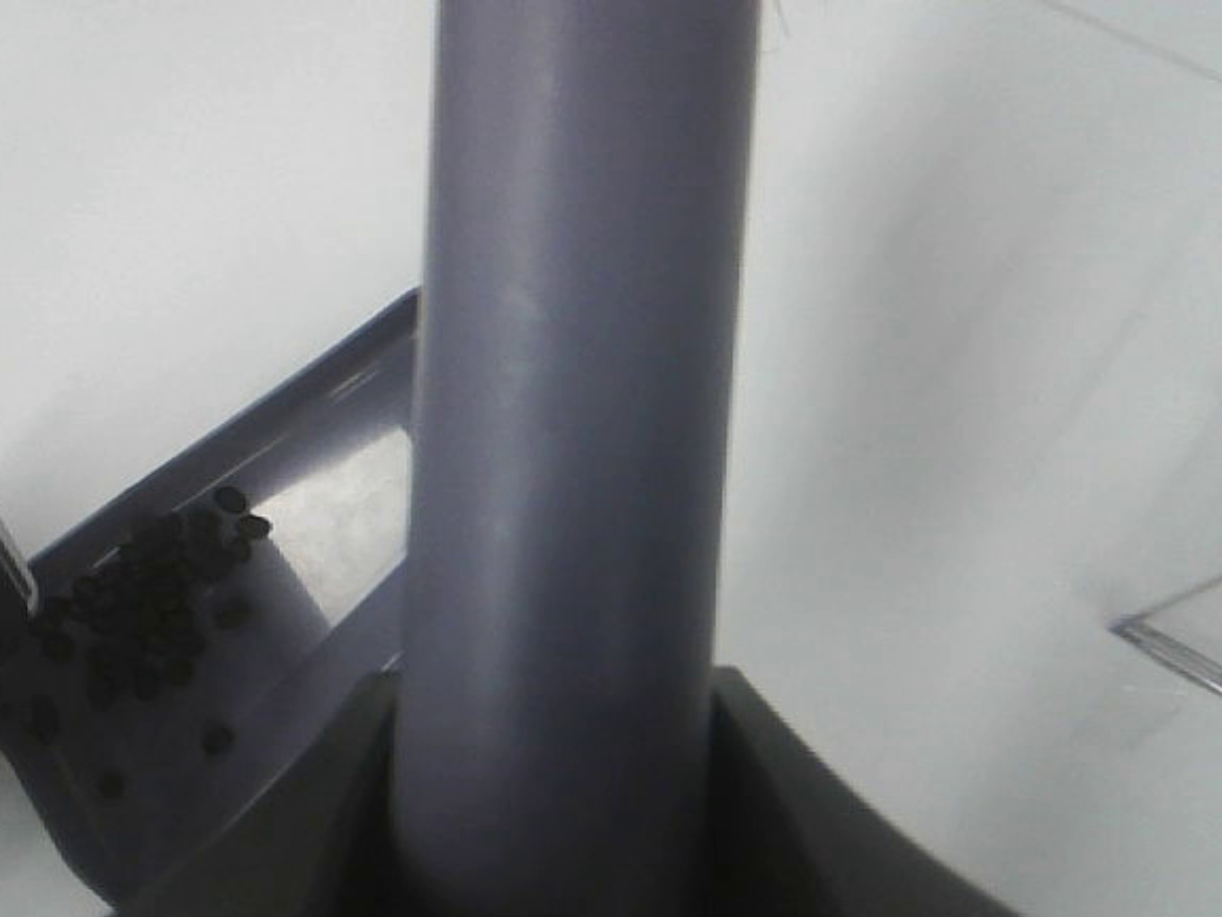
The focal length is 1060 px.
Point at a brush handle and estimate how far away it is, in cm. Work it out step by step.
Pixel: (574, 426)
Opposite edges: (413, 496), (720, 516)
Size in the image = √((720 − 413)² + (516 − 496)²) = 308 px
Actual size ≈ 2.9 cm
Depth = focal length × actual size / size in the image = 1060 × 2.9 / 308 = 10.0 cm
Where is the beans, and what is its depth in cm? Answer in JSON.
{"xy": [151, 617], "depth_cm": 36.4}
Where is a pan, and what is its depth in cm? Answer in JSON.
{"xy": [310, 426], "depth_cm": 37.1}
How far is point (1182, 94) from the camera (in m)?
0.343
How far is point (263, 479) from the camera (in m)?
0.370
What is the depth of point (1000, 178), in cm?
34.6
